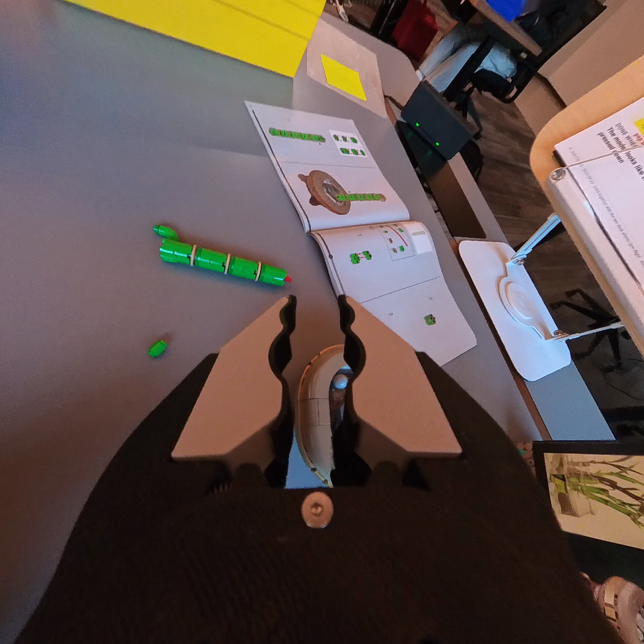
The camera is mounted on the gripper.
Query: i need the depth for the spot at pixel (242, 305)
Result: I'd say 233 mm.
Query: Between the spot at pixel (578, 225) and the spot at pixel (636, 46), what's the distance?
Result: I'd say 7741 mm.
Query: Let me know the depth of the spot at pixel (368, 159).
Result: Its depth is about 403 mm.
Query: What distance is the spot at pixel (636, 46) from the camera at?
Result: Roughly 4408 mm from the viewpoint.
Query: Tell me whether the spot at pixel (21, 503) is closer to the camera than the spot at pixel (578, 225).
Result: yes
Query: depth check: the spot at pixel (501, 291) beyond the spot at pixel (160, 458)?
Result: yes
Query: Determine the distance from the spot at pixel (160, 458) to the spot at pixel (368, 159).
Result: The distance is about 449 mm.
